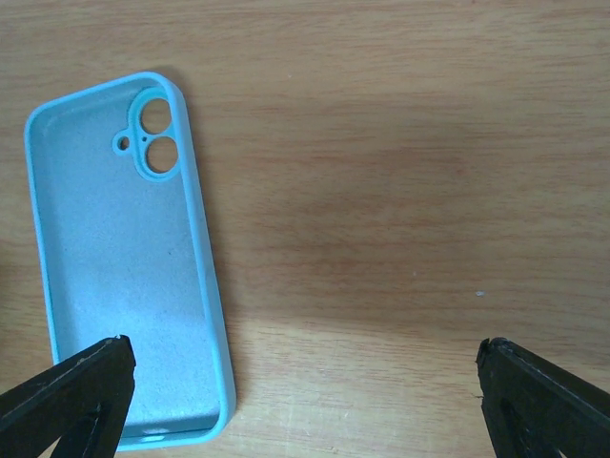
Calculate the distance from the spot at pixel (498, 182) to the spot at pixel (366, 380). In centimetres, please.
8.9 centimetres.

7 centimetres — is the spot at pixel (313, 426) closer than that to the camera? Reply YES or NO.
NO.

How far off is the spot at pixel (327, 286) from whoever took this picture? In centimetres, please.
14.8 centimetres.

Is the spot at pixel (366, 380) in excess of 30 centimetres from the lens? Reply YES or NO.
NO.

